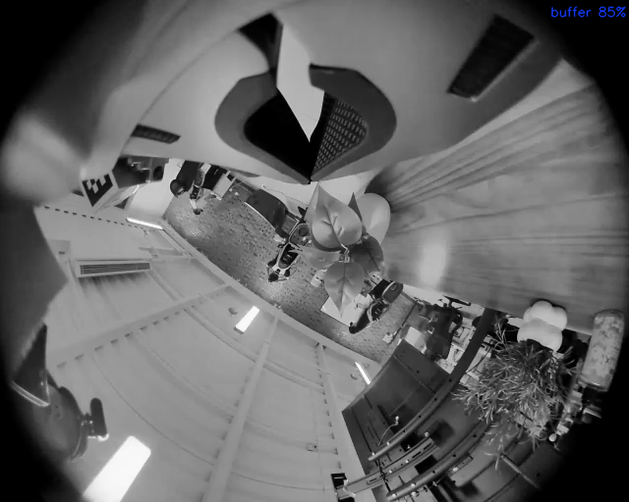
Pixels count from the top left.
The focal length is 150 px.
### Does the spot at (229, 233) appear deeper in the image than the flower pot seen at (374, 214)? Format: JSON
{"estimate": true}

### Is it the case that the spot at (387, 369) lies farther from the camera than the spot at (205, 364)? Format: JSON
{"estimate": false}

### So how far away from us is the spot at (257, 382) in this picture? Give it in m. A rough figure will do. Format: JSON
{"estimate_m": 1.8}

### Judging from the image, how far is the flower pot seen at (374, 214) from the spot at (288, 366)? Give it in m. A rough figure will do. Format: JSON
{"estimate_m": 3.3}

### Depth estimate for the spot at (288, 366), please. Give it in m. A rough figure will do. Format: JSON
{"estimate_m": 2.5}

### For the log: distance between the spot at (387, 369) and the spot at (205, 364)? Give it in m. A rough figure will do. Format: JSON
{"estimate_m": 2.4}

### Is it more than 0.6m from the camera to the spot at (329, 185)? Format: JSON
{"estimate": false}

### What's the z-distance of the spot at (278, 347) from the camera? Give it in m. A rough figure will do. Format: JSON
{"estimate_m": 2.9}

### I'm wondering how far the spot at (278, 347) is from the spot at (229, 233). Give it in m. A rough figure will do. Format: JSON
{"estimate_m": 3.2}

